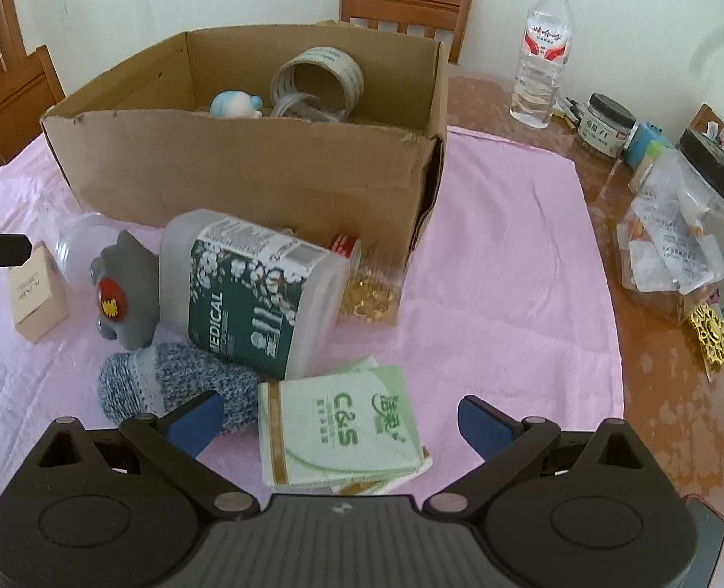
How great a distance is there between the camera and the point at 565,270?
0.26 m

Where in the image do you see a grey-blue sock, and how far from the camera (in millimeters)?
(173, 382), 141 millimeters

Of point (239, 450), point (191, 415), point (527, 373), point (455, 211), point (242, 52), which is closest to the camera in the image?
point (191, 415)

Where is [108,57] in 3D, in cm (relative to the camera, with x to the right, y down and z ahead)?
(-109.4, -107.4, 105.8)

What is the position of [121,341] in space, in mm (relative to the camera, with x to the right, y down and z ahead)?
(-113, 21, 143)

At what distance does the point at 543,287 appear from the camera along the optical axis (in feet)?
0.79

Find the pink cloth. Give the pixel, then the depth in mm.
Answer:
(501,230), 272 mm

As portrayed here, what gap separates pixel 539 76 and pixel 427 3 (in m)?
0.72

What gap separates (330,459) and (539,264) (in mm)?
212

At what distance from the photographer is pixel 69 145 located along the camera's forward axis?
0.18 meters

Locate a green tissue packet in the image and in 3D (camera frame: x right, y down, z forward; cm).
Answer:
(342, 426), at (-0.7, 5.2, 13.7)

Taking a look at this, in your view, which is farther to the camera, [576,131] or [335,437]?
[576,131]

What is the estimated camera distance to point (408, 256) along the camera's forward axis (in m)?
0.22

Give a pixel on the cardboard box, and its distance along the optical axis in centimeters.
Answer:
(256, 172), 18.0 centimeters

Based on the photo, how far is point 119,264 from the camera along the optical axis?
141mm

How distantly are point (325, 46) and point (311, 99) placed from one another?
7.5cm

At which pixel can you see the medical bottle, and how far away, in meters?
[246, 289], 0.143 meters

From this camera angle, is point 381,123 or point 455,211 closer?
point 455,211

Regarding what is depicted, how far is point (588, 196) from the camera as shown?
0.33m

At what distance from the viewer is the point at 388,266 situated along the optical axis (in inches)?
8.28

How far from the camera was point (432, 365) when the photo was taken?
0.20 meters

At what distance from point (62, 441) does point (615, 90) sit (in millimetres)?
1389
